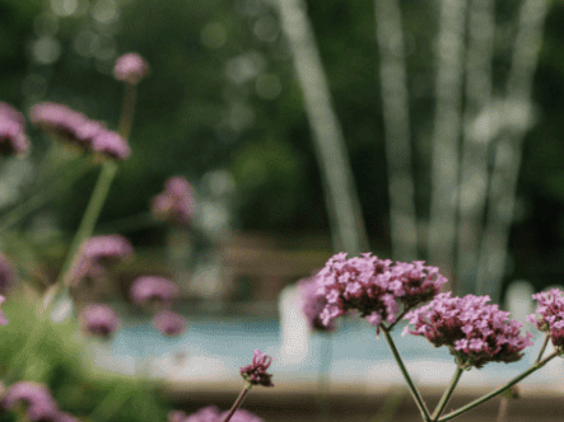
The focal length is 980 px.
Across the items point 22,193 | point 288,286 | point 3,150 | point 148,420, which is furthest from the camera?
point 22,193

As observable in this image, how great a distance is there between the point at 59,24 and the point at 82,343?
11.8m

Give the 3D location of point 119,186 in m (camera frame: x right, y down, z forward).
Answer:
(-4.04, -0.61, 24.23)

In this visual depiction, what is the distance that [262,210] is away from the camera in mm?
27841

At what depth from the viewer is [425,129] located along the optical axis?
25.7 m

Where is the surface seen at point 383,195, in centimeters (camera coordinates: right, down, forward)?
(268, -40, 2648)

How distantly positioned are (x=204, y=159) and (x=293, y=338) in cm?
1490

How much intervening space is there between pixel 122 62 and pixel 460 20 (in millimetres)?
23165

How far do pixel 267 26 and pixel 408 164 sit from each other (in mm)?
5229

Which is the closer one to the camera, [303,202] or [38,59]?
[38,59]

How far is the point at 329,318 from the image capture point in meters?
1.25

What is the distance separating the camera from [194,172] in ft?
86.0

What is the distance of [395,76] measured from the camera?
24.4 metres

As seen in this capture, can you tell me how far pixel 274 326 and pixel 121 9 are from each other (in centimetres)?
1099

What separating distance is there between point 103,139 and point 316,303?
0.69m

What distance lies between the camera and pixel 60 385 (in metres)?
6.61

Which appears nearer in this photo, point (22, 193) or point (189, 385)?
point (189, 385)

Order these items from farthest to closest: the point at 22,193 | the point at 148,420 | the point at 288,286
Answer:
1. the point at 22,193
2. the point at 288,286
3. the point at 148,420

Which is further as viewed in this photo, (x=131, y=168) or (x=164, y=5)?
(x=164, y=5)

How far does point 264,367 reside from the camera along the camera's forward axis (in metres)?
1.14

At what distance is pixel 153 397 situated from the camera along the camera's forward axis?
6757 mm

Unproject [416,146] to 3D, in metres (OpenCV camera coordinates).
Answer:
(3.46, -1.63, 25.96)

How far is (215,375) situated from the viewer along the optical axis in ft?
26.2
